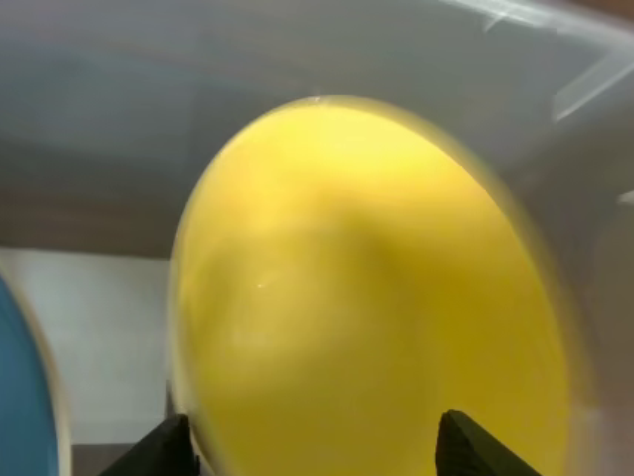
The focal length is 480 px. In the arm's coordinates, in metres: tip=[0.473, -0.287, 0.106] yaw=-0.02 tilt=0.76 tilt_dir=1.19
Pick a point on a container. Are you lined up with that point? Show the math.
Container: at (77, 101)
Spot straight below the gripper: (232, 412)
Error right in the picture ≈ -0.074 m
Error up in the picture ≈ 0.127 m
Picture right, in the arm's axes = (cos(yaw), sin(yaw)) = (cos(-0.02), sin(-0.02)) = (1.000, -0.020)
Picture up, in the arm's axes = (-sin(yaw), cos(yaw)) = (0.020, 1.000)
Move = error right × picture right + error up × picture up = -0.074 × (1.000, -0.020) + 0.127 × (0.020, 1.000) = (-0.071, 0.128) m
Target = tip + move = (0.473, -0.287) + (-0.071, 0.128) = (0.402, -0.159) m
Length of the move = √((-0.071)² + 0.128²) = 0.146 m
Lined up (within 0.02 m)? 0.146 ≥ 0.02, so no
